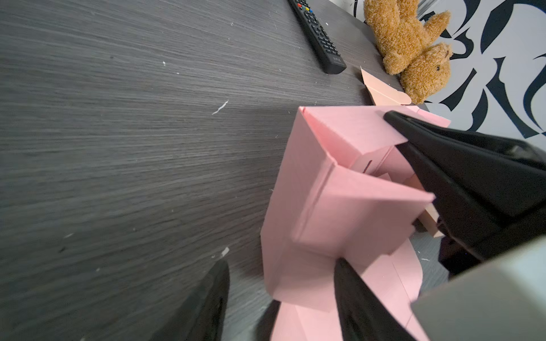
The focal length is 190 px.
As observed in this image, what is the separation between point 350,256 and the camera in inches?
3.52

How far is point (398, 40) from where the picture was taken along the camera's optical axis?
48.6 cm

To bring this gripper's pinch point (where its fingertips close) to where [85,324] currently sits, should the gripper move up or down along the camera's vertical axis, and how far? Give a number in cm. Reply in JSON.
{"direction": "down", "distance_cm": 2.1}

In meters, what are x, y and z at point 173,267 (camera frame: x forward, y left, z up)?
(0.116, 0.065, -0.059)

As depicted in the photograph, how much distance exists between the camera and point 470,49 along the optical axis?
0.56 meters

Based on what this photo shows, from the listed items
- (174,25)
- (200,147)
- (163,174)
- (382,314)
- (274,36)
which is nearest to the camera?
(382,314)

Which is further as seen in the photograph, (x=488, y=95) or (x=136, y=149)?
(x=488, y=95)

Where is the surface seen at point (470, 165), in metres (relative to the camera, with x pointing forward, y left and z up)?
(0.094, -0.094, -0.002)

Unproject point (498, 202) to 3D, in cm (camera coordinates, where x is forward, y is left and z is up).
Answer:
(8.6, -9.9, -1.7)

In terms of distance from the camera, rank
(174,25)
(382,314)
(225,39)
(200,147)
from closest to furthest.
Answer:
(382,314) < (200,147) < (174,25) < (225,39)

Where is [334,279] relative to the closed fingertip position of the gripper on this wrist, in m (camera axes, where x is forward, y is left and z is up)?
(0.002, -0.028, -0.004)

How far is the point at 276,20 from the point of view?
0.971 ft

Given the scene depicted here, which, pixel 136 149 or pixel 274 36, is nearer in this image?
pixel 136 149

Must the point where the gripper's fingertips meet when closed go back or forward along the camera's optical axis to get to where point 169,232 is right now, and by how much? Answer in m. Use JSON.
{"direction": "forward", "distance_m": 0.027}

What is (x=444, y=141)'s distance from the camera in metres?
0.10

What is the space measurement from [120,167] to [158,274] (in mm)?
66

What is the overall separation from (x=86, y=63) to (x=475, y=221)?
25.1cm

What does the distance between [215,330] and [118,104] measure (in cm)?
14.5

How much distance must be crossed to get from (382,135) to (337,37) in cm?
38.8

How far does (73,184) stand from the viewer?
0.11 meters

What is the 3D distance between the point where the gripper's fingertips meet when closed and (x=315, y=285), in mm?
24

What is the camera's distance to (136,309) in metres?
0.10

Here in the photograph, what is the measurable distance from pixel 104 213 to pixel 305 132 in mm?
120

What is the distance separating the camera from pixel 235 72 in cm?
20.5

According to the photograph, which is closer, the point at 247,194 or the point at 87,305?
the point at 87,305

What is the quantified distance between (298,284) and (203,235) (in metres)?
0.07

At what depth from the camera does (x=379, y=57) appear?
0.52 meters
